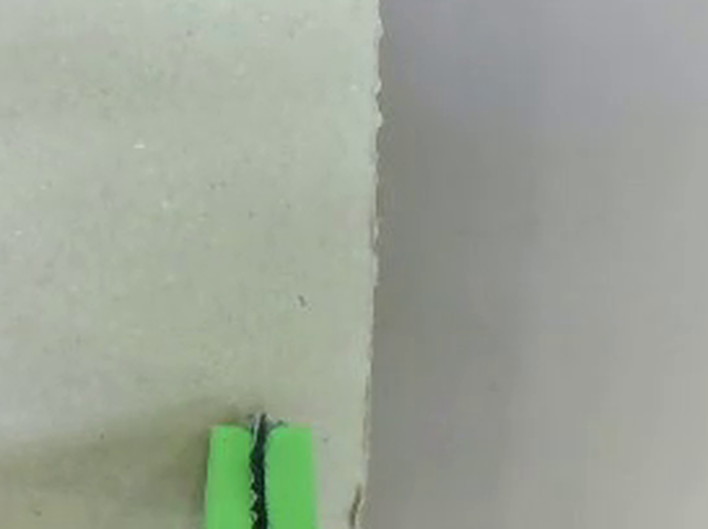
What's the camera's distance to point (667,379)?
27 cm.
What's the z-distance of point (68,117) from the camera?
12 cm.
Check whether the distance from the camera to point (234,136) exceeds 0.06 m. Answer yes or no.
Yes.
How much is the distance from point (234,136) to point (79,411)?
5 cm.
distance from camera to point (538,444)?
27 cm.
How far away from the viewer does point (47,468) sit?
14 cm.
